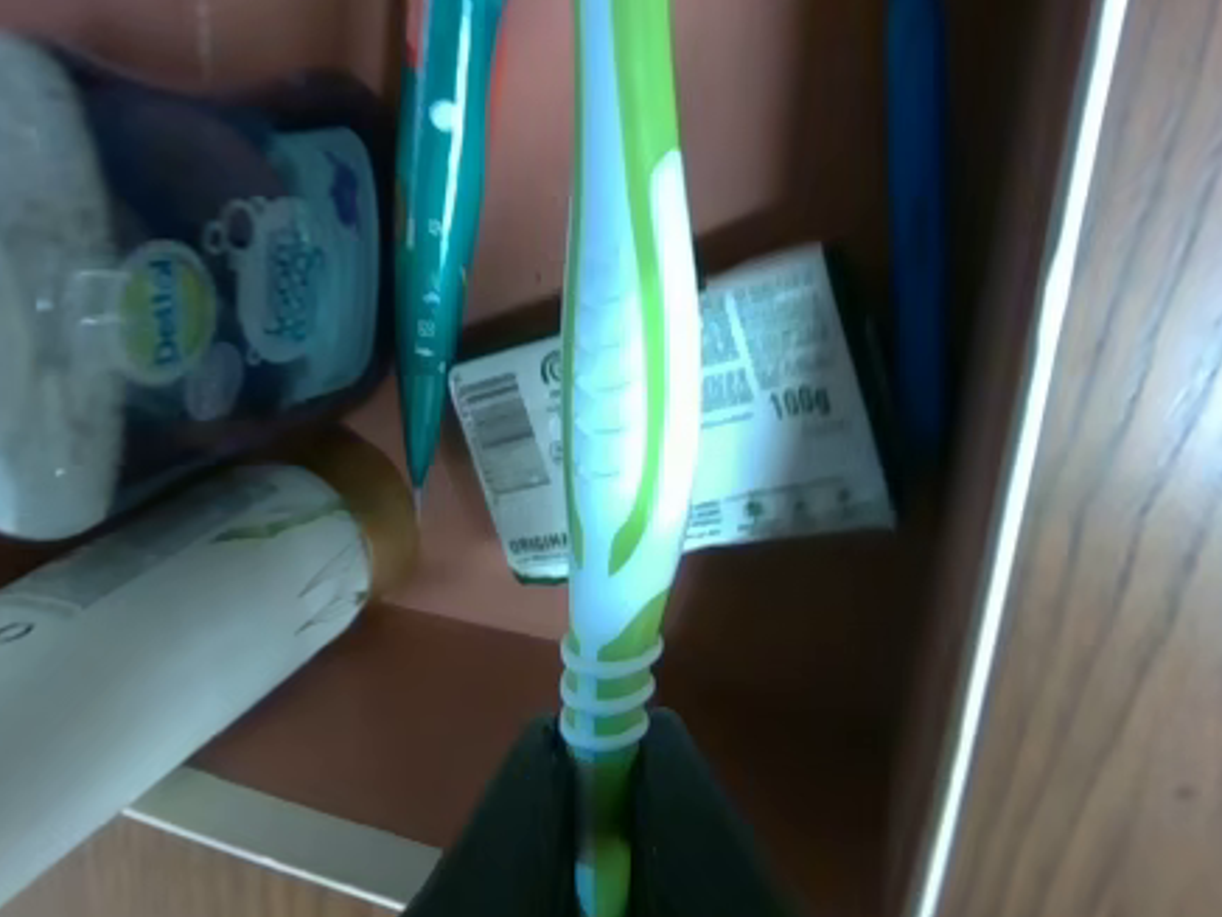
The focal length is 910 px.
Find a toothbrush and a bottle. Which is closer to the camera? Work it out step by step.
Toothbrush: pixel (626, 290), depth ~ 8.1 cm
Bottle: pixel (29, 304), depth ~ 12.7 cm
Comparison: 8.1 < 12.7
Closer: toothbrush
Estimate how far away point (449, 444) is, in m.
0.23
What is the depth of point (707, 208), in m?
0.20
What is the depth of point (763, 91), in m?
0.19
